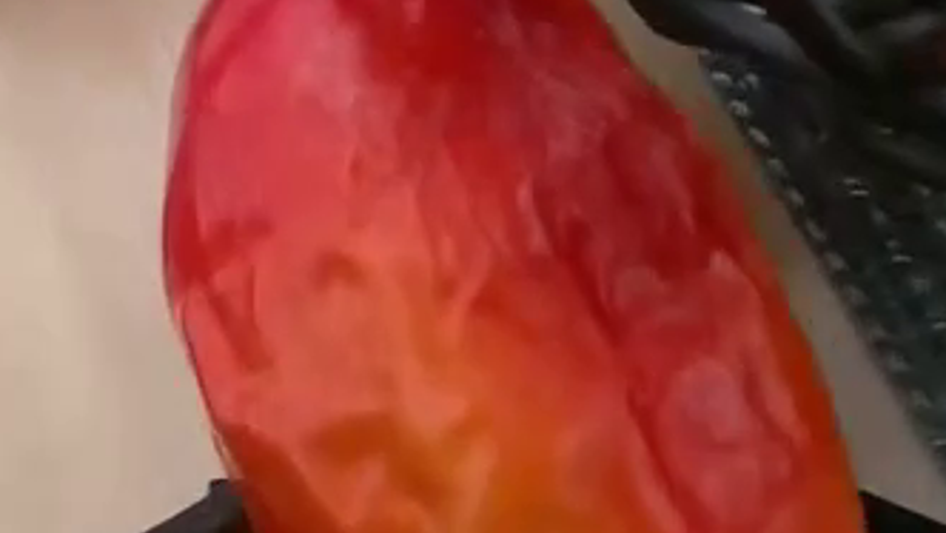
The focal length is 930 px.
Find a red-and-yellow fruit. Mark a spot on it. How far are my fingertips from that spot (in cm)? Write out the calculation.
Where the fingertips would meet: pixel (550, 520), depth: about 10.9 cm
Red-and-yellow fruit: pixel (517, 380), depth: about 7.4 cm
Ahead = object depth - fingertip depth = 7.4 - 10.9 = -3.5 cm
Right of the fingertips: about -0.6 cm
Down from the fingertips: about -1.7 cm
Total distance = sqrt(ahead^2 + right^2 + down^2) = sqrt((-3.5)^2 + (-0.6)^2 + (-1.7)^2) = 3.9 cm
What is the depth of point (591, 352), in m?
0.075
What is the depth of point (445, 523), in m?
0.074
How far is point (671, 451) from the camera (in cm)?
7.5
